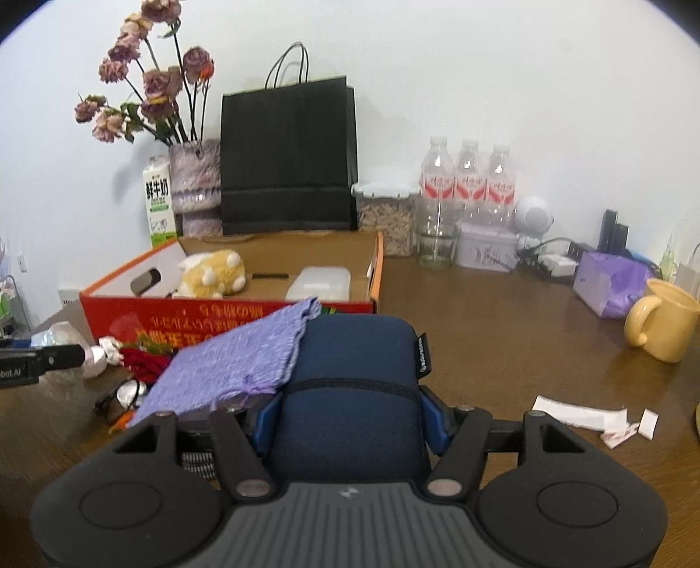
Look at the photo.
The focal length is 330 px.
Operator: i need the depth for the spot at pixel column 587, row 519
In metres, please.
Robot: 0.037
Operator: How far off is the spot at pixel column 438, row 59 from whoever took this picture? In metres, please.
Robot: 0.480
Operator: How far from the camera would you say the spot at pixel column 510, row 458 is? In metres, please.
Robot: 0.190
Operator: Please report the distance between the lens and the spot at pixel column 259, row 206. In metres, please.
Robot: 0.572
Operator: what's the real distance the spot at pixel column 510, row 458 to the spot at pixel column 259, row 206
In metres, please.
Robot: 0.562
